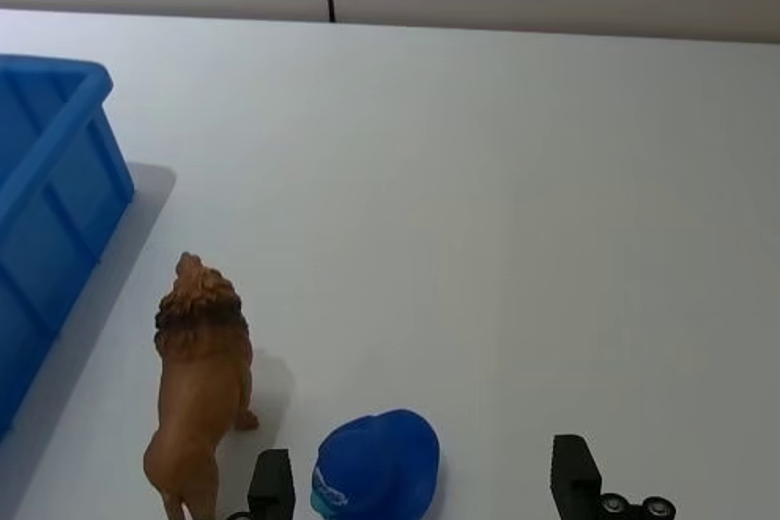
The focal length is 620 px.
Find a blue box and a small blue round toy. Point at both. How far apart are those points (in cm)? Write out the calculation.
Blue box: at (16, 178), depth ~ 25.2 cm
Small blue round toy: at (377, 465), depth ~ 22.0 cm
Difference in the image plane ~ 18.5 cm
Depth difference = 25.2 - 22.0 = 3.2 cm
Distance = sqrt(difference in the image plane**2 + depth difference**2) = sqrt(18.5**2 + 3.2**2) = 18.8 cm
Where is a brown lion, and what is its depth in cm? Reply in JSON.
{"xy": [202, 339], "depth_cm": 22.0}
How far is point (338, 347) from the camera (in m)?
0.286
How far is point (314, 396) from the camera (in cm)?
27.1
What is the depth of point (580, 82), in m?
0.419
